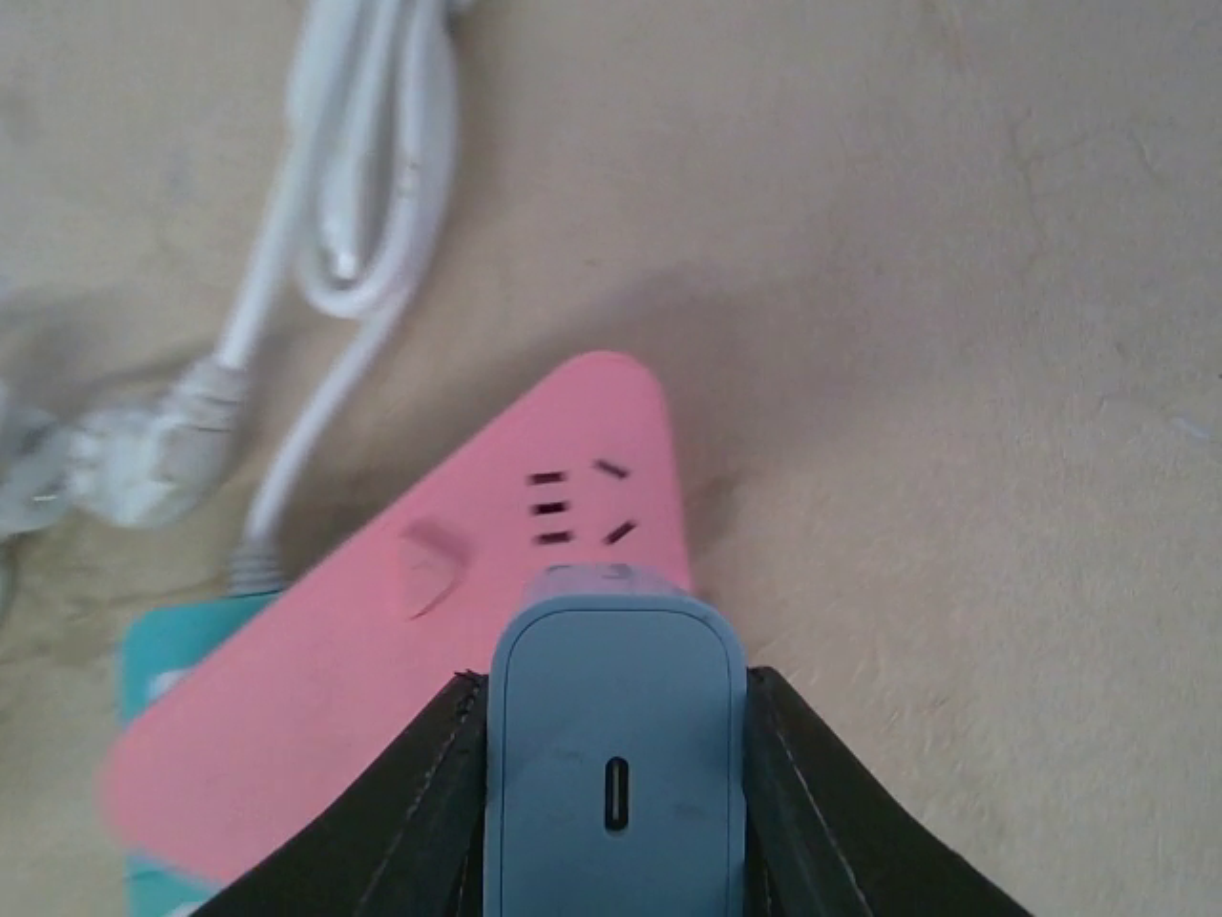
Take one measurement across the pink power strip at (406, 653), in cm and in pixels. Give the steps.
Real size ~ 12.5 cm
Edge pixels: (156, 858), (671, 437)
Size in pixels = sqrt((671 - 156)**2 + (858 - 437)**2) = 665 px
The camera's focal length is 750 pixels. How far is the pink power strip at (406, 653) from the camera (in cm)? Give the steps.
Depth = focal length * real size / size in pixels = 750 * 12.5 / 665 = 14.1 cm
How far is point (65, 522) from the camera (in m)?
0.220
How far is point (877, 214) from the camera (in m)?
0.191
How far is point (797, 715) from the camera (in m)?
0.077
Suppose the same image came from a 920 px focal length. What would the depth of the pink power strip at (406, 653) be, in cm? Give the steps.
Depth = focal length * real size / size in pixels = 920 * 12.5 / 665 = 17.3 cm
